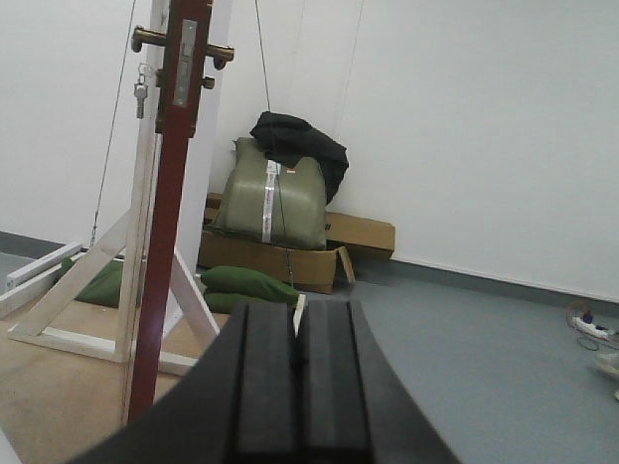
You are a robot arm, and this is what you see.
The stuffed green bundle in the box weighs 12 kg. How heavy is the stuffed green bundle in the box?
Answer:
The stuffed green bundle weighs 12 kg.
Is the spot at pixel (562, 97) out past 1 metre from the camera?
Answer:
Yes
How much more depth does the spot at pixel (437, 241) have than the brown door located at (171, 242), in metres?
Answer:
2.31 metres
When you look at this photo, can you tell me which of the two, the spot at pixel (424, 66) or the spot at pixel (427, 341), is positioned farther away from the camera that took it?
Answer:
The spot at pixel (424, 66)
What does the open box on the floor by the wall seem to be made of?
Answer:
Brown cardboard.
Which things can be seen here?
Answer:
There is a narrow door panel with a handle and keys, a white frame, a cardboard box, a green bundle, a black cloth, green cushions or bags and dark gripper fingers.
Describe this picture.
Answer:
A robot's gripper points into a room with white walls and a grey floor, where a narrow reddish-brown door panel stands in a white frame near a box holding a bulky green bundle.
